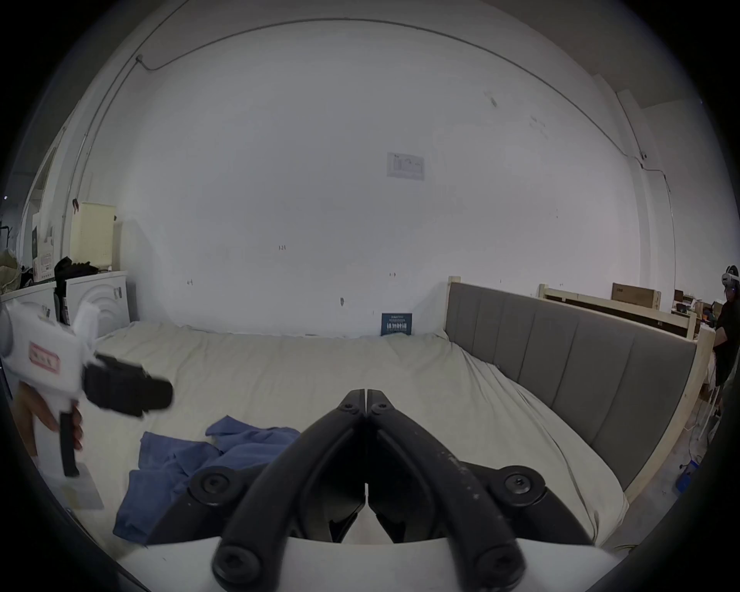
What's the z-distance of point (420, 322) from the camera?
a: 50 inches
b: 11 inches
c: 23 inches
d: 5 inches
a: 50 inches

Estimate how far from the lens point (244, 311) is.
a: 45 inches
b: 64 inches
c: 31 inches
a: 45 inches

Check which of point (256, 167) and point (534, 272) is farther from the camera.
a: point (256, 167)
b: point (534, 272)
b: point (534, 272)

